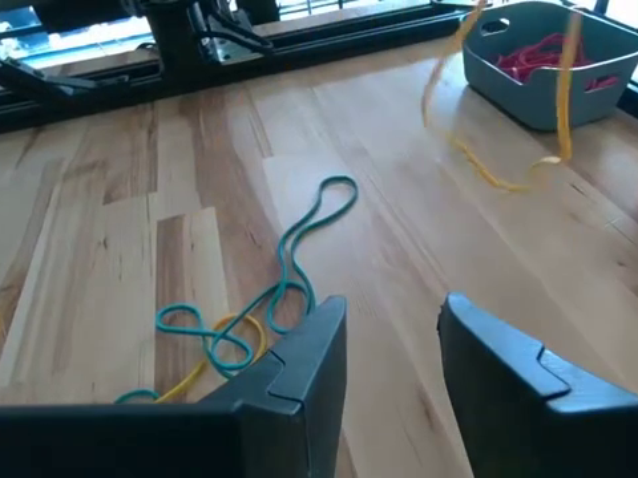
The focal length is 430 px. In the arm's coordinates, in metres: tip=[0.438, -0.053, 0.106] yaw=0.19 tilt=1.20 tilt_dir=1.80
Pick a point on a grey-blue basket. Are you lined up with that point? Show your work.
Grey-blue basket: pixel (549, 53)
Where the gripper would land if lowered straight down: (406, 475)
Error right in the image ≈ 0.159 m
Error up in the image ≈ 0.341 m
Image right, in the arm's axes = (cos(yaw), sin(yaw)) = (cos(0.19), sin(0.19)) = (0.982, 0.189)
Image up, in the arm's axes = (-sin(yaw), cos(yaw)) = (-0.189, 0.982)
Move = error right · image right + error up · image up = 0.159 · (0.982, 0.189) + 0.341 · (-0.189, 0.982) = (0.092, 0.365) m
Goal = tip + move = (0.438, -0.053) + (0.092, 0.365) = (0.530, 0.312) m
Length of the move = √(0.092² + 0.365²) = 0.376 m
Lined up (within 0.02 m)? 0.376 ≥ 0.02, so no
